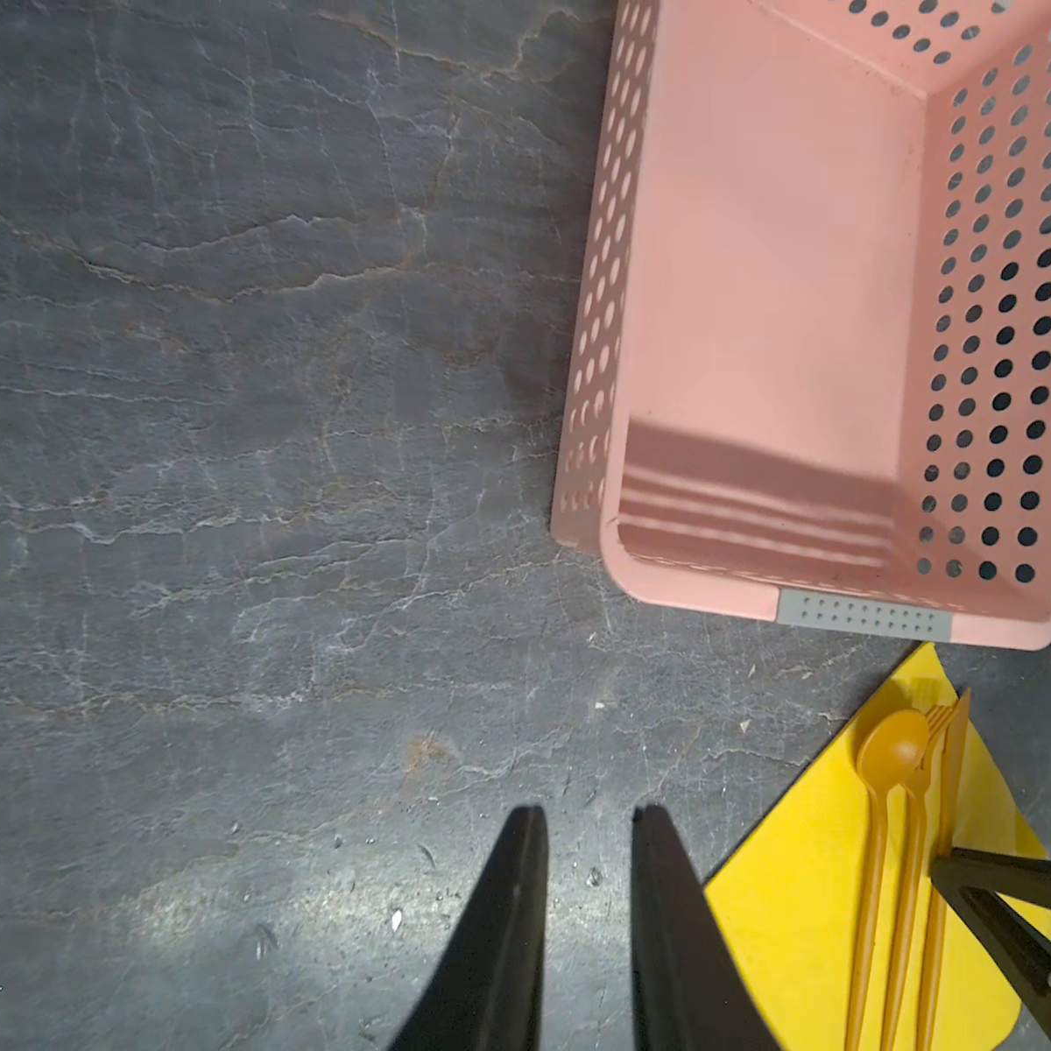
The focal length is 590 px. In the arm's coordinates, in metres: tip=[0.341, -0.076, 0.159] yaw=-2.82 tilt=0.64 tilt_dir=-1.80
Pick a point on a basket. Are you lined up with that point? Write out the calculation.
Basket: at (817, 454)
Spot straight below the gripper: (443, 670)
Gap right in the picture ≈ 0.186 m
Gap up in the picture ≈ 0.089 m
Picture right, in the arm's axes = (cos(yaw), sin(yaw)) = (cos(-2.82), sin(-2.82)) = (-0.949, -0.316)
Picture up, in the arm's axes = (-sin(yaw), cos(yaw)) = (0.316, -0.949)
Move = gap right × picture right + gap up × picture up = 0.186 × (-0.949, -0.316) + 0.089 × (0.316, -0.949) = (-0.148, -0.143) m
New position = tip + move = (0.341, -0.076) + (-0.148, -0.143) = (0.193, -0.219) m
Length of the move = √((-0.148)² + (-0.143)²) = 0.206 m
Lined up (within 0.02 m)? 0.206 ≥ 0.02, so no
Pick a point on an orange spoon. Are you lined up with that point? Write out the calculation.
Orange spoon: at (893, 746)
Spot straight below the gripper: (443, 670)
Gap right in the picture ≈ 0.224 m
Gap up in the picture ≈ -0.052 m
Picture right, in the arm's axes = (cos(yaw), sin(yaw)) = (cos(-2.82), sin(-2.82)) = (-0.949, -0.316)
Picture up, in the arm's axes = (-sin(yaw), cos(yaw)) = (0.316, -0.949)
Move = gap right × picture right + gap up × picture up = 0.224 × (-0.949, -0.316) + (-0.052) × (0.316, -0.949) = (-0.229, -0.021) m
New position = tip + move = (0.341, -0.076) + (-0.229, -0.021) = (0.112, -0.097) m
Length of the move = √((-0.229)² + (-0.021)²) = 0.230 m
Lined up (within 0.02 m)? 0.230 ≥ 0.02, so no
